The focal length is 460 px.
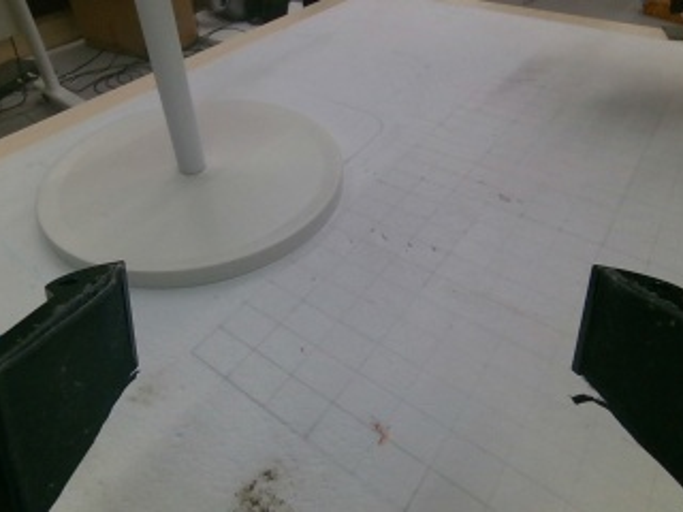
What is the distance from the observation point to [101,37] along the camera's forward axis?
2.19 m

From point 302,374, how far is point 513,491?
9.9 cm

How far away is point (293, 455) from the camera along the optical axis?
0.628ft

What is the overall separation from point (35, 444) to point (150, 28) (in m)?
0.26

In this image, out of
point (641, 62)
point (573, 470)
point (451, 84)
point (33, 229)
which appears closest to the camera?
point (573, 470)

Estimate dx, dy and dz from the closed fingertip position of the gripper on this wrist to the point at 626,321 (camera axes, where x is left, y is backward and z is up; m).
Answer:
(-0.049, 0.028, -0.004)

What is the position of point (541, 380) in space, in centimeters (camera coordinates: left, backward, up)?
(-9.3, -22.3, -5.8)

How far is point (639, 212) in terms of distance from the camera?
319mm

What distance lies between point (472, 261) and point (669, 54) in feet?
1.44

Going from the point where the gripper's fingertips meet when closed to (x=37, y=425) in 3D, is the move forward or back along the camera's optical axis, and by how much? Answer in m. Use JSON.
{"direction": "back", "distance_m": 0.055}

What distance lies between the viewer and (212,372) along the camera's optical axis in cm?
21.9

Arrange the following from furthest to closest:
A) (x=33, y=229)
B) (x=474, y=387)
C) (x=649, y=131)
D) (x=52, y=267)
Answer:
(x=649, y=131) > (x=33, y=229) > (x=52, y=267) > (x=474, y=387)

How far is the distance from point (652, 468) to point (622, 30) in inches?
22.84

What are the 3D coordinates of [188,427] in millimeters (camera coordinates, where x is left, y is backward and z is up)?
(67, -198, -75)

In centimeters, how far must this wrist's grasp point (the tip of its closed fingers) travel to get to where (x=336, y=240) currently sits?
18.0

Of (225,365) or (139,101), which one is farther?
(139,101)

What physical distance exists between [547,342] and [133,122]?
13.66 inches

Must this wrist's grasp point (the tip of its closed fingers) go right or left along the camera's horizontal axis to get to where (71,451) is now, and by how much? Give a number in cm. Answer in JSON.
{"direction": "left", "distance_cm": 4.2}

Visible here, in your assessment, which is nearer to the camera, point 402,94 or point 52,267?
point 52,267

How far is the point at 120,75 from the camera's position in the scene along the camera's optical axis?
2.00 meters

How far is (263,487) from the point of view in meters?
0.18

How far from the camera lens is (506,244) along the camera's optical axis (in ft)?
0.96

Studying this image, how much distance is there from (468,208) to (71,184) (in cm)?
27.5

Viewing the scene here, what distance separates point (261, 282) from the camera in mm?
263

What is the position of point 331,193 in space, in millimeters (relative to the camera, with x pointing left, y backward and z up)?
(7, -306, 41)

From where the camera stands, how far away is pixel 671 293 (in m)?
0.08
